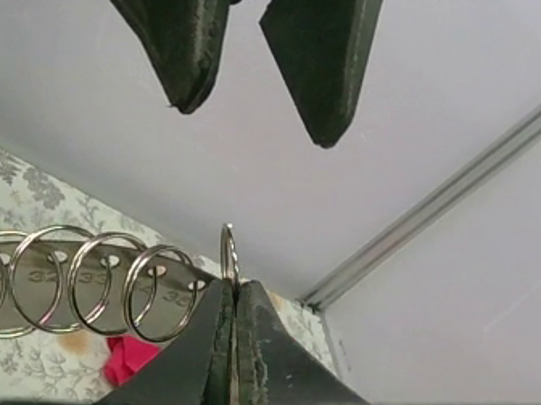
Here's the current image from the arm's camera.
**Compared with the surface at 274,8, is the surface at 5,349 closer to the camera? Answer yes or no.**
no

**In this picture, how far from the camera is the surface at 345,397? I need it in inches.**
About 3.1 inches.

**The surface at 298,278: how much farther than the surface at 422,362? I need it in inches.**
By about 7.2 inches.

**Estimate the distance that separates the surface at 5,349 and the surface at 274,8. I need it in inches.**
Best guess: 19.4 inches.

**The surface at 168,159 — depth? I need it in inches.**
The surface at 168,159 sits about 35.9 inches away.

**i need the depth for the surface at 119,126
I need it in inches.**
About 33.9 inches.

**distance the surface at 298,278 and the surface at 119,126
I need it in inches.**
The distance is about 17.1 inches.

